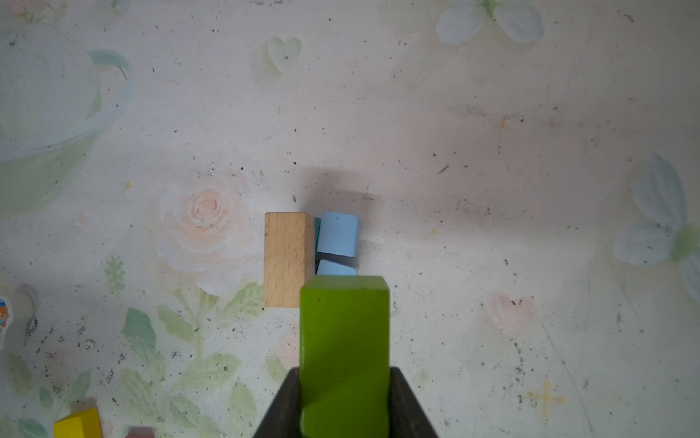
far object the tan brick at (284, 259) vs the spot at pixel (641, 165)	The spot at pixel (641, 165).
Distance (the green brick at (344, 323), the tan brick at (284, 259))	3.9 inches.
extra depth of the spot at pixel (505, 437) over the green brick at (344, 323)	4.6 inches.
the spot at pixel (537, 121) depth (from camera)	8.8 inches.
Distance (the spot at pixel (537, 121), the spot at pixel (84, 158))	17.0 inches.
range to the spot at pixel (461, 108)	9.0 inches.
